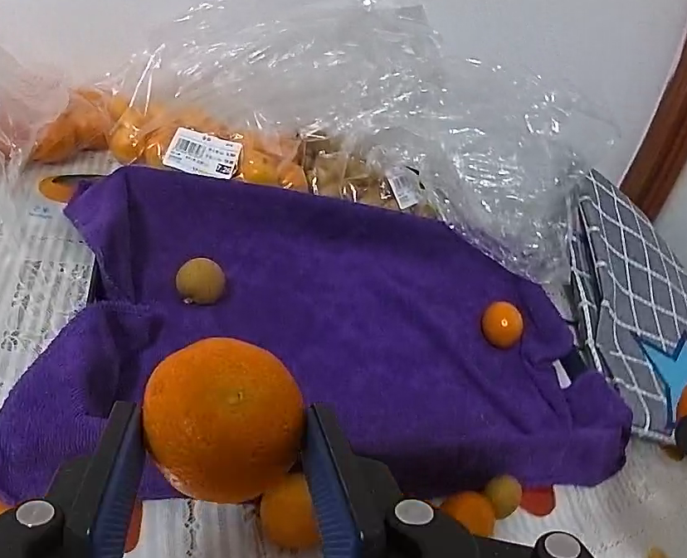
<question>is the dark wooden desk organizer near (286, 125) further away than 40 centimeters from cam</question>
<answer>dark wooden desk organizer not visible</answer>
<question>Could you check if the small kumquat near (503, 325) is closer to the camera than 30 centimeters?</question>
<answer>no</answer>
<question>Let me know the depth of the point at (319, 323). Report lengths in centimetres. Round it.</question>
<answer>31 centimeters</answer>
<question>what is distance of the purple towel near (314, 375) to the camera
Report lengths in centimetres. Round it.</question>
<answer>28 centimeters</answer>
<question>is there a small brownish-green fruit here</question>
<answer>yes</answer>
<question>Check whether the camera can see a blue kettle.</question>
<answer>no</answer>
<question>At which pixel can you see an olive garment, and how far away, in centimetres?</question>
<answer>not in view</answer>
